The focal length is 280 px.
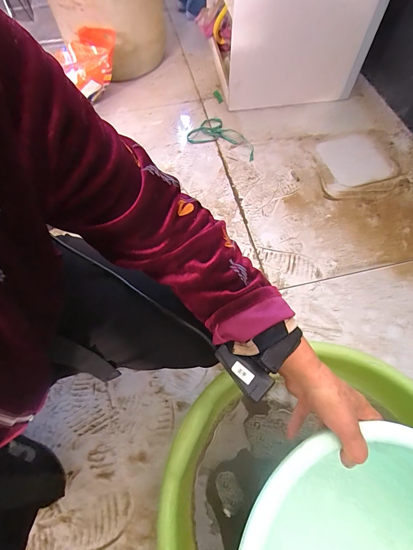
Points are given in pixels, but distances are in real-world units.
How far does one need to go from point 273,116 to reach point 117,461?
1156 millimetres

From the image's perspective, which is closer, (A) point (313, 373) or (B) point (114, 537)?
(A) point (313, 373)

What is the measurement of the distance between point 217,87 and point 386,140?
0.664 m

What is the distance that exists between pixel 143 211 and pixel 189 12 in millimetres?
1780

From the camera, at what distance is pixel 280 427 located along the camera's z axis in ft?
1.500

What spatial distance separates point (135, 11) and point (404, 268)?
3.933 ft

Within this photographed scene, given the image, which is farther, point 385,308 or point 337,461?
point 385,308

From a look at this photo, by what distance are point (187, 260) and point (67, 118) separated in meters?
0.156

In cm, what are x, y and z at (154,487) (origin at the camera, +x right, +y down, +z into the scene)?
(-9.4, 38.4, 50.3)

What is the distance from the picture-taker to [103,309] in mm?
365

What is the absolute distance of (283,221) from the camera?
0.785 metres

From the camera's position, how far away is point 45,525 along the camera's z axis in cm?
48.5

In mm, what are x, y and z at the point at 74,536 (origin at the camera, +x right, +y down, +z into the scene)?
(-226, 447, 477)

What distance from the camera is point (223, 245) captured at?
28.9 cm

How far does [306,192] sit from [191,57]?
95.2 centimetres

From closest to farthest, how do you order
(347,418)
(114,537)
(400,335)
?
(347,418) < (114,537) < (400,335)

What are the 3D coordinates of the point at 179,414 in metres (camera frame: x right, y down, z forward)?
(-0.055, 0.281, 0.564)

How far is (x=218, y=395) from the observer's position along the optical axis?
0.413 meters

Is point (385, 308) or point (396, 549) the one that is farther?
point (385, 308)

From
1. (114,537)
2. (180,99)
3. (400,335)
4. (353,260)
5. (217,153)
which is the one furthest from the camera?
(180,99)

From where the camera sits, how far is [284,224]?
0.778m

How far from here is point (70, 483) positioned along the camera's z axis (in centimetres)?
51.0

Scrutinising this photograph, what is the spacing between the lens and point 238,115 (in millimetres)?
1066
